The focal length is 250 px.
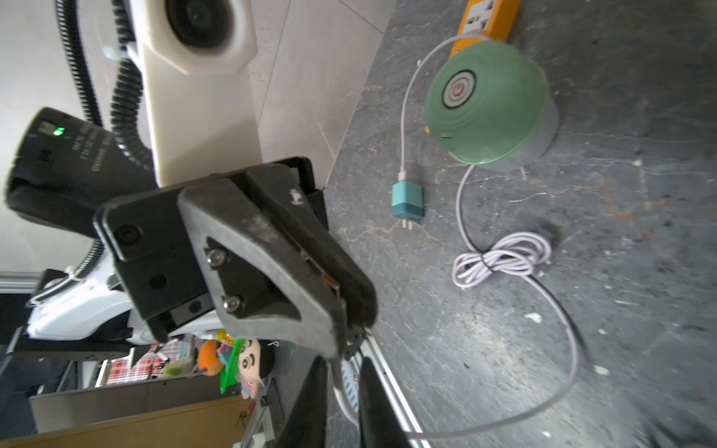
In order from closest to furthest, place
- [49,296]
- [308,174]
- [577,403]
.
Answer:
[308,174], [577,403], [49,296]

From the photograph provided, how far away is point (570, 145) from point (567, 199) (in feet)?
0.154

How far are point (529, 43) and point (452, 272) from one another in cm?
25.3

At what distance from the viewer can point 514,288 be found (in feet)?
0.833

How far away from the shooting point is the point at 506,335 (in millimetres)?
254

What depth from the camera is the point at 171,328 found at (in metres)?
0.110

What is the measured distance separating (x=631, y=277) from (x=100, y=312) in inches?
18.06

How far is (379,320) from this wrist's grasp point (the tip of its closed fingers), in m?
0.333

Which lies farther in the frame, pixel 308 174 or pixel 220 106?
pixel 308 174

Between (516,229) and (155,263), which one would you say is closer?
(155,263)

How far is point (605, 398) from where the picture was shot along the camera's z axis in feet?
0.632

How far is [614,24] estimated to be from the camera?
0.710 ft

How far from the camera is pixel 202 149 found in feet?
0.350

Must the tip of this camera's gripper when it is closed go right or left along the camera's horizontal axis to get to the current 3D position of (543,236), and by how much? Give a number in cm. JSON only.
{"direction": "right", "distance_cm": 17.9}

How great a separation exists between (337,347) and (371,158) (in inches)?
17.77

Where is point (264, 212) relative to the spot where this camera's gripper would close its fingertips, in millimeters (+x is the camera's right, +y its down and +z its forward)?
(-33, -55, 4)

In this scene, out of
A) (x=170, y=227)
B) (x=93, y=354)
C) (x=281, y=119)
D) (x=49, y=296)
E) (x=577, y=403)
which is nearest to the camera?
(x=170, y=227)

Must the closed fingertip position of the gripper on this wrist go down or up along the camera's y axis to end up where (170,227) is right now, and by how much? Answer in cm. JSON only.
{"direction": "up", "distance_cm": 5.0}

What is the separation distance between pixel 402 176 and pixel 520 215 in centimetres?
15.6

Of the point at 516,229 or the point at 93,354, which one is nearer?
the point at 516,229

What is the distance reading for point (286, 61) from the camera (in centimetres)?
53.9

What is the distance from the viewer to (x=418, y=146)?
0.393 m

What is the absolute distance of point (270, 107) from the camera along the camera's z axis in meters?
0.574

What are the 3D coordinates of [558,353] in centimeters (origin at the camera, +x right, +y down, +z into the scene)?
(18.6, 10.5, 21.8)

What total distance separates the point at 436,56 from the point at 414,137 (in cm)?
11.7

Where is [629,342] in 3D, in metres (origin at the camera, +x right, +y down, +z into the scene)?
(0.211, 0.082, 0.186)

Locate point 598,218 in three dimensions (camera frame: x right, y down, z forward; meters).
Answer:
(0.211, -0.005, 0.209)
